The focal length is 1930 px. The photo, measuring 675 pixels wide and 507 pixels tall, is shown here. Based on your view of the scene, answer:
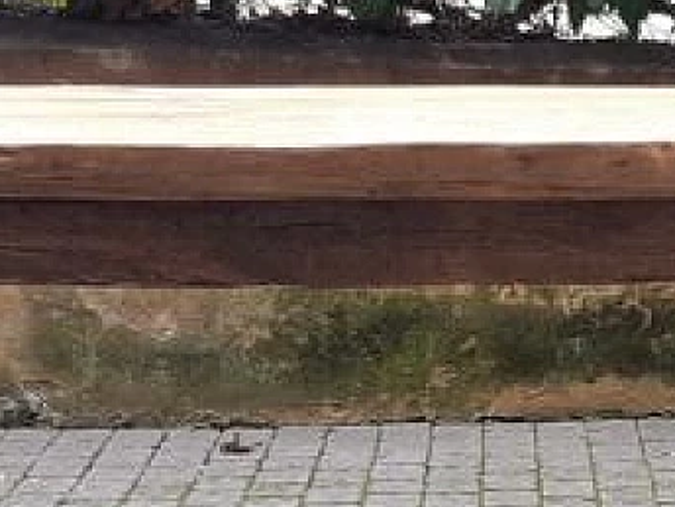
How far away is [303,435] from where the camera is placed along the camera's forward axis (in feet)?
16.3

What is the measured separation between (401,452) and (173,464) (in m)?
0.54

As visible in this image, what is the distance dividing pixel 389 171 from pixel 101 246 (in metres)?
0.47

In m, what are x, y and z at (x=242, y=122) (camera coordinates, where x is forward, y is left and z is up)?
(2.79, 0.13, 0.18)

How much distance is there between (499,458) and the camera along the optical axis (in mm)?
4629

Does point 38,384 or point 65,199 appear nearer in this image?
point 65,199

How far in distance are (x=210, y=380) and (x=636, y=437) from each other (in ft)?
3.66

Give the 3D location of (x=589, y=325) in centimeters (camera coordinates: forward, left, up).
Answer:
(498, -65, -18)

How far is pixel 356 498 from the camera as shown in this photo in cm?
431

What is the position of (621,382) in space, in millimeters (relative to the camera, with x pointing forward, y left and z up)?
(5001, -738, -335)

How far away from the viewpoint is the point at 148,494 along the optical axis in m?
4.43

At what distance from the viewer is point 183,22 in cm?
501

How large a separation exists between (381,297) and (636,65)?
2.90 ft

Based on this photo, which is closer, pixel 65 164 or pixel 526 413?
pixel 65 164

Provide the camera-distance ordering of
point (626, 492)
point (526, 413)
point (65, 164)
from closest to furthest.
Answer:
1. point (65, 164)
2. point (626, 492)
3. point (526, 413)

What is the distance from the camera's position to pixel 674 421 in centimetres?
497

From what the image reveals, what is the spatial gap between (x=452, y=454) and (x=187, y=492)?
26.0 inches

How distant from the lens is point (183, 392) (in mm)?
5088

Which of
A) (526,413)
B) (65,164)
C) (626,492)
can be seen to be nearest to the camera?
(65,164)

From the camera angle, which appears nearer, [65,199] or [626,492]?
[65,199]

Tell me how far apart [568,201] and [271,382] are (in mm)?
2498

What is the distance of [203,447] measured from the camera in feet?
16.0

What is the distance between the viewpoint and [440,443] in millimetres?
4812
